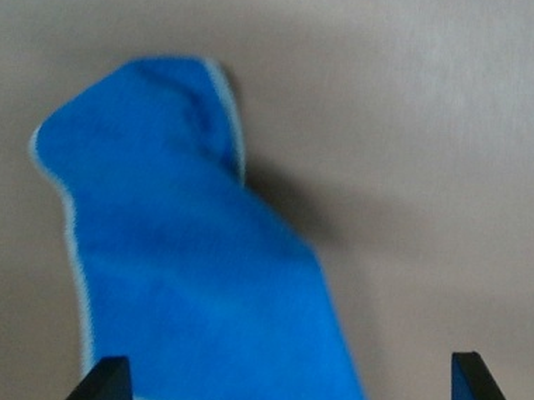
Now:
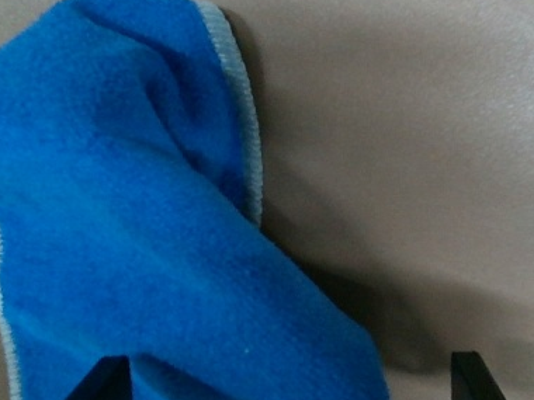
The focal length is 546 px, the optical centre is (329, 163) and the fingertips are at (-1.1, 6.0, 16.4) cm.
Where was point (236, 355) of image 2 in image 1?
[240, 262]
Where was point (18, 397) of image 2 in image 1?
[87, 309]
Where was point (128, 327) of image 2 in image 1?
[172, 253]
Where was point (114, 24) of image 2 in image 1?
[160, 76]
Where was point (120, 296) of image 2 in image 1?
[166, 235]
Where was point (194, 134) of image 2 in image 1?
[207, 138]
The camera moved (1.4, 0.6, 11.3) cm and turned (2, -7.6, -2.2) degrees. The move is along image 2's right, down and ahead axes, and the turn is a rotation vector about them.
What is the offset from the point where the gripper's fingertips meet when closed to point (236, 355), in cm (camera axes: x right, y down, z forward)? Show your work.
Match in image 1: (240, 262)
Lens distortion: small
With the camera's turn undone = (240, 262) rotated by (-2, 7.6, 2.2) degrees = (309, 278)
Disparity in y = 278 - 355 = -77 px
Pixels from centre = 278 - 163 = 115 px
Depth = (focal length * move down - pixels from centre * move ahead) / disparity = (546 * 0.6 - 115 * 11.3) / (-77) = (327.6 - 1299.5) / (-77) = -971.9 / (-77) = 12.6 cm
Right of the camera = (x - centre x) * depth / focal length = (236 - 329) * 12.6 / 546 = -2.1 cm
Down from the camera = (y - centre y) * depth / focal length = (355 - 163) * 12.6 / 546 = 4.4 cm
Offset = (right, down, depth) - fingertips = (-2.1, 4.4, 12.6) - (-1.1, 6.0, 16.4) = (-1.0, -1.6, -3.8) cm
Between the fingers? no
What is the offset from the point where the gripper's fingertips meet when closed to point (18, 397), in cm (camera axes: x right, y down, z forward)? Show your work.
Match in image 1: (87, 309)
Lens distortion: small
With the camera's turn undone = (87, 309) rotated by (-2, 7.6, 2.2) degrees = (162, 314)
Disparity in x = 162 - 18 = 144 px
Pixels from centre = 162 - 329 = -167 px
Depth = (focal length * move right - pixels from centre * move ahead) / disparity = (546 * 1.4 - (-167) * 11.3) / 144 = (764.4 - (-1887.1)) / 144 = 2651.5 / 144 = 18.4 cm
Right of the camera: about -10.6 cm
Down from the camera: about 8.0 cm
Offset = (right, down, depth) - fingertips = (-10.6, 8.0, 18.4) - (-1.1, 6.0, 16.4) = (-9.5, 2.0, 2.0) cm
Between the fingers? no
